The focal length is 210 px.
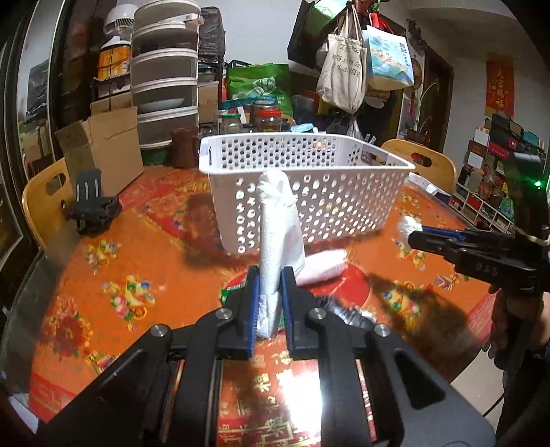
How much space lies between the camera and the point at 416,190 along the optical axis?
0.507 m

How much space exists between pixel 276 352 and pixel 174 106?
70.3 cm

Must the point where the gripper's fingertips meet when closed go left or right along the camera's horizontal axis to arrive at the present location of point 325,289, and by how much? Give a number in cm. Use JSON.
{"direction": "right", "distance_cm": 6.6}

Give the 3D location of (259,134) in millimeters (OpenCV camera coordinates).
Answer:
(-19, -154, 374)

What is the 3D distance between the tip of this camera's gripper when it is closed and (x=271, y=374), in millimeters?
102

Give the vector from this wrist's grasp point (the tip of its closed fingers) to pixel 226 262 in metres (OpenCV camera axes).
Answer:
(-0.054, 0.023, 0.135)

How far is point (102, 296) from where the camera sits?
0.190 meters

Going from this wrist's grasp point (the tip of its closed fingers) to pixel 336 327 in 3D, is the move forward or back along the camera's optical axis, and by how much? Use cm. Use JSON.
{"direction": "back", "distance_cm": 6.4}

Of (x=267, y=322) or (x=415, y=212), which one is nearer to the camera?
(x=267, y=322)

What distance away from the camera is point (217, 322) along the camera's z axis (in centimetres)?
7.0

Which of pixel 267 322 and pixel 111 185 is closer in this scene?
pixel 267 322

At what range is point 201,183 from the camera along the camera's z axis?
0.470m

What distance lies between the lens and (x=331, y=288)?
0.233 m

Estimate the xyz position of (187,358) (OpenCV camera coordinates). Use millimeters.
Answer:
(-25, 43, 51)

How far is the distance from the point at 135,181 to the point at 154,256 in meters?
0.336

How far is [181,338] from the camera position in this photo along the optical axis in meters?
0.064

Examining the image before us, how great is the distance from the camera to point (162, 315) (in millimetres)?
188

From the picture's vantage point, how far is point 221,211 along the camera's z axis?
0.223 m

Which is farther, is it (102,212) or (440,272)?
(102,212)

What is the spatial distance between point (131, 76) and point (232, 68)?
752 mm

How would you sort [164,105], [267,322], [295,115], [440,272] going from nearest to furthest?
[267,322] → [440,272] → [164,105] → [295,115]

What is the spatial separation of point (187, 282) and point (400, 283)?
0.272 meters

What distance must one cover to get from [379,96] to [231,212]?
1112mm

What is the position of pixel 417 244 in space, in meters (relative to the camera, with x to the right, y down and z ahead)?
(0.147, 0.027, 0.172)

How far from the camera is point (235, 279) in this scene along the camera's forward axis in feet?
0.796

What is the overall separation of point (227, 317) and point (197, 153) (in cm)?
56.5

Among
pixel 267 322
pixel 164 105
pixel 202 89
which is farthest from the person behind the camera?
pixel 202 89
